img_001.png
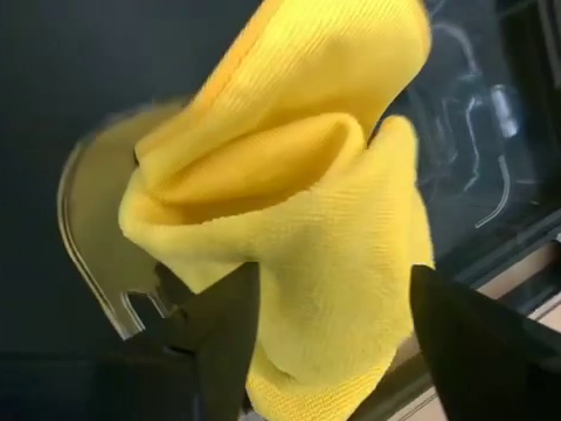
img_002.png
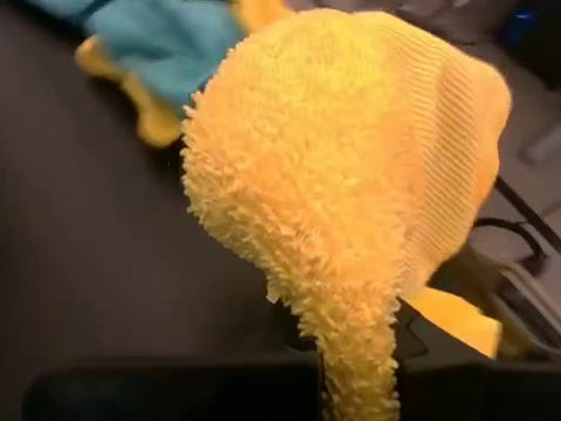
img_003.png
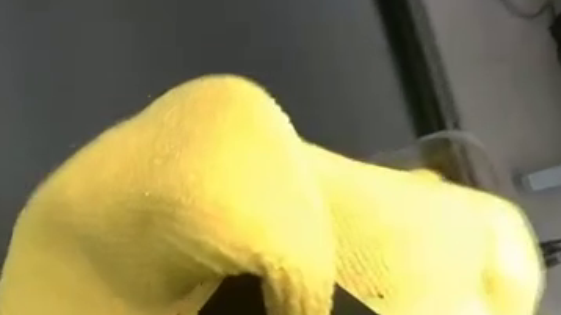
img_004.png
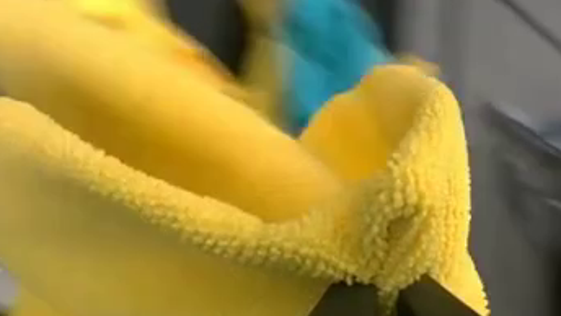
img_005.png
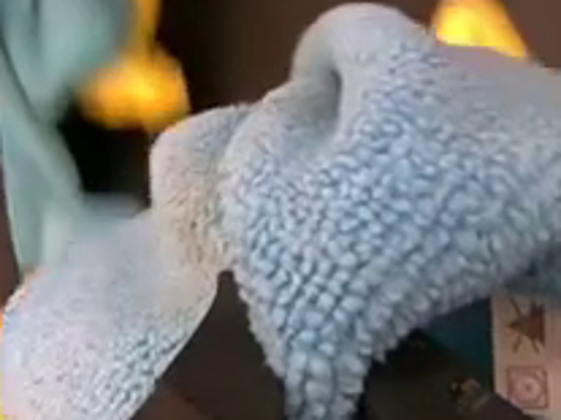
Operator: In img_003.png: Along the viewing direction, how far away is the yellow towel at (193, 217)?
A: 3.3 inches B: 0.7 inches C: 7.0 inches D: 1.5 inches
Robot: A
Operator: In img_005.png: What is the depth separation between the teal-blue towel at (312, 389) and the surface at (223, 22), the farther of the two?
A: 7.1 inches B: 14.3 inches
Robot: B
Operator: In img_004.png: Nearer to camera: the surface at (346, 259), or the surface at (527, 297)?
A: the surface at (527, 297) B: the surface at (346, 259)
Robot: B
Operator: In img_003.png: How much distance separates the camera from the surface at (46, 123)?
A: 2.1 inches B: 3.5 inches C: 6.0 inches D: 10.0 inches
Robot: D
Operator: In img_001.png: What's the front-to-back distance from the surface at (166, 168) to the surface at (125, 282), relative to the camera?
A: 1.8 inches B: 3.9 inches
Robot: B
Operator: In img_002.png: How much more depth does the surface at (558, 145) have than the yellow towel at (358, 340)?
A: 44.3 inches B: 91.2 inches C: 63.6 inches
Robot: C
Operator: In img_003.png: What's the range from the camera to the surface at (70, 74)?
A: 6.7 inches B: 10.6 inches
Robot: B
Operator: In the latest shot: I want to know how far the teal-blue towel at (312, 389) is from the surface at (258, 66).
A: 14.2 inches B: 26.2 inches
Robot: A
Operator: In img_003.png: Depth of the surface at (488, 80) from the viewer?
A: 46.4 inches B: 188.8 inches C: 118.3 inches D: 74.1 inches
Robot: D
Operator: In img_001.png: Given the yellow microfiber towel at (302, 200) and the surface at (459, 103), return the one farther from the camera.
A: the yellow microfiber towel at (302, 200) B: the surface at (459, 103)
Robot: B
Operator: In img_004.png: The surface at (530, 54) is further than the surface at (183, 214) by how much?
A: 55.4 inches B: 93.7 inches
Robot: B
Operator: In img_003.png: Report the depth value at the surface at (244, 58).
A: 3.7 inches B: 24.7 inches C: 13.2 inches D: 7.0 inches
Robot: C
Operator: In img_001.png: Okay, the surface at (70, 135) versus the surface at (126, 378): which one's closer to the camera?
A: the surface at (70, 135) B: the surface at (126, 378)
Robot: B
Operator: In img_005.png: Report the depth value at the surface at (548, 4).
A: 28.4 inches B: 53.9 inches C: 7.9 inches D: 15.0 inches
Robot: D
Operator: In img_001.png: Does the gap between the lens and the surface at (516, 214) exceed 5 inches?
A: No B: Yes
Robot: B
